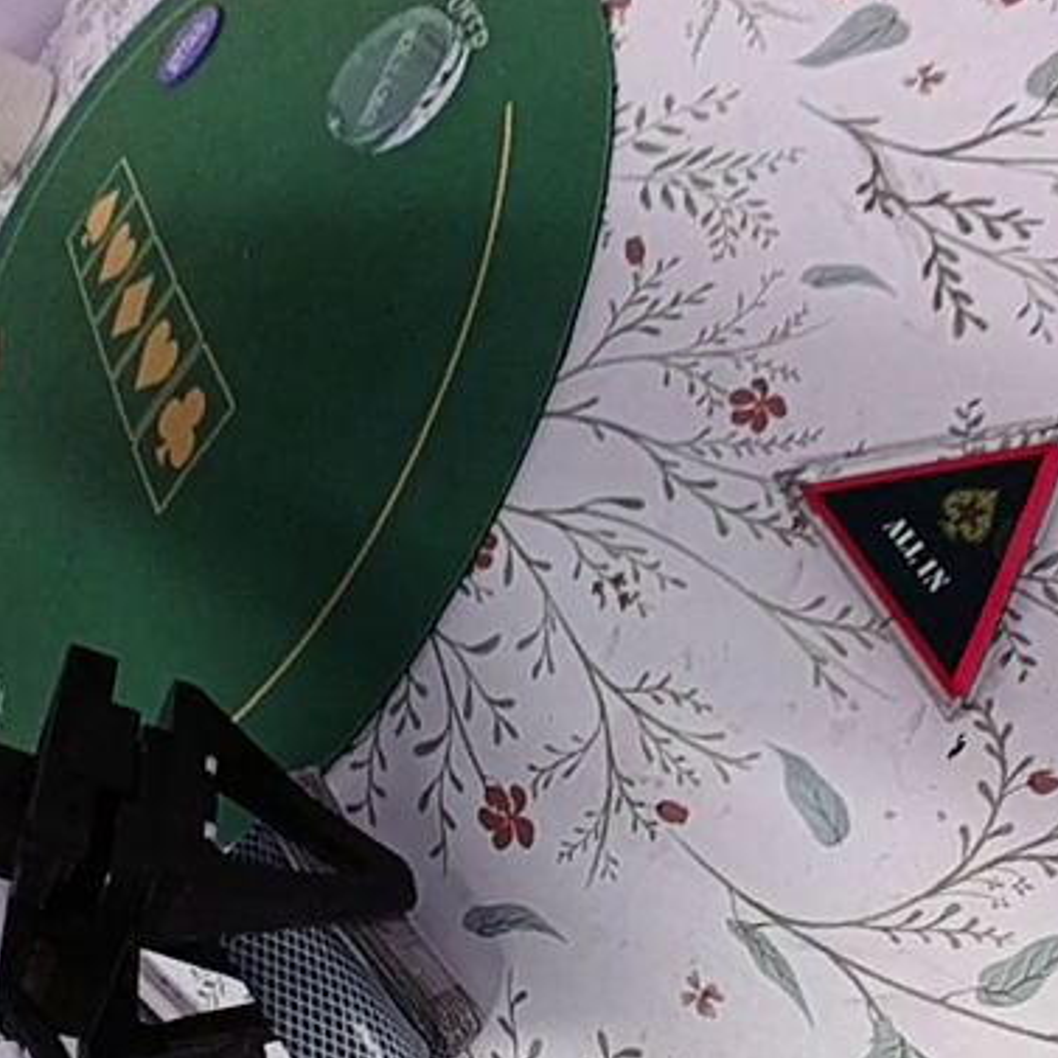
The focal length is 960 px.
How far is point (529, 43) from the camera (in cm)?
28.2
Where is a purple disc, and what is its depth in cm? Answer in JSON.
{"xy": [183, 57], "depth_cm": 38.9}
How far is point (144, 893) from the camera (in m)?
0.166
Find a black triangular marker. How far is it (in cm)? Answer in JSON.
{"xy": [938, 534], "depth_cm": 20.2}
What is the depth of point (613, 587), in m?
0.240
